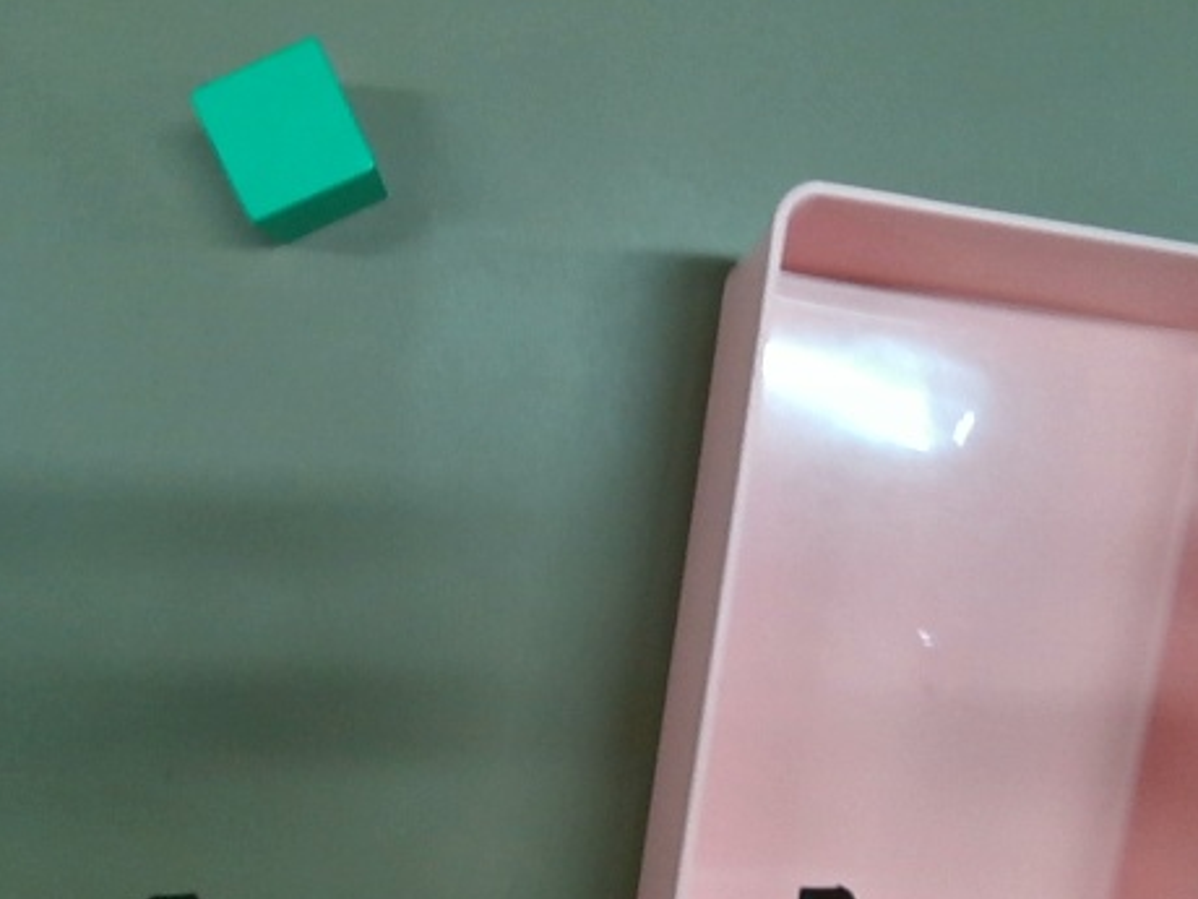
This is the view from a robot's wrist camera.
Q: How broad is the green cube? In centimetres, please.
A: 5.0
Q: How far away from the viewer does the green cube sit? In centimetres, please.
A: 35.0
